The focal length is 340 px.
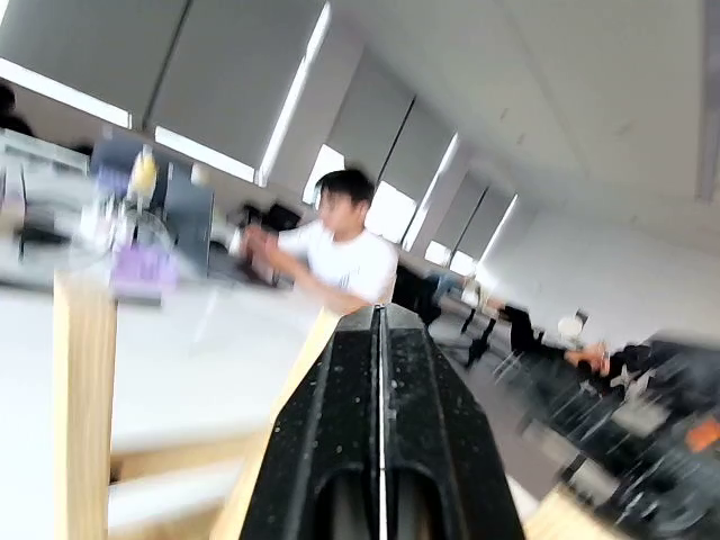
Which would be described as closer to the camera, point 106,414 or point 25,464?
point 106,414

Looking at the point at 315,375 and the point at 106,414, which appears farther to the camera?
the point at 106,414

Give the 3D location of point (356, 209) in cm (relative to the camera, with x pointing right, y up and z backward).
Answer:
(-5.8, 29.1, -120.5)

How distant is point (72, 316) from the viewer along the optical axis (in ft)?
0.48

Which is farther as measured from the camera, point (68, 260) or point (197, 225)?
point (197, 225)

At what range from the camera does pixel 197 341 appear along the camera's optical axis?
0.59 metres

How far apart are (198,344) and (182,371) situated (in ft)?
0.28

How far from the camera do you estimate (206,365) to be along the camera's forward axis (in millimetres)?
537

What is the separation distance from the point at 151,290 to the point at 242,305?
0.625 feet

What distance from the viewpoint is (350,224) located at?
122.9cm

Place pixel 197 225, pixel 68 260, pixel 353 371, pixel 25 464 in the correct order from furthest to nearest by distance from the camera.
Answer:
pixel 197 225, pixel 68 260, pixel 25 464, pixel 353 371

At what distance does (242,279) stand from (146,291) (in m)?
0.31

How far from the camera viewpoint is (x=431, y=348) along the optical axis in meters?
0.07

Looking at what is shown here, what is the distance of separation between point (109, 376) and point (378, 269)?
3.501ft

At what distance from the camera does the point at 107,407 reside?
0.16 m

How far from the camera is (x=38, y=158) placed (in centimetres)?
120.8

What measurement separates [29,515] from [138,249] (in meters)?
0.54

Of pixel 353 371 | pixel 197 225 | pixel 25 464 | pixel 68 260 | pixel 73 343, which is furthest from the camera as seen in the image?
pixel 197 225

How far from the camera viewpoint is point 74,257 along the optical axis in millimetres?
659

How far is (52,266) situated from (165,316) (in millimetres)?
207

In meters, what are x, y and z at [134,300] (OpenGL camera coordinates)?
(-0.430, -0.016, -0.619)

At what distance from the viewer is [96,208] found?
752 mm

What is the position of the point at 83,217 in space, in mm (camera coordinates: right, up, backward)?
(-631, 163, -748)
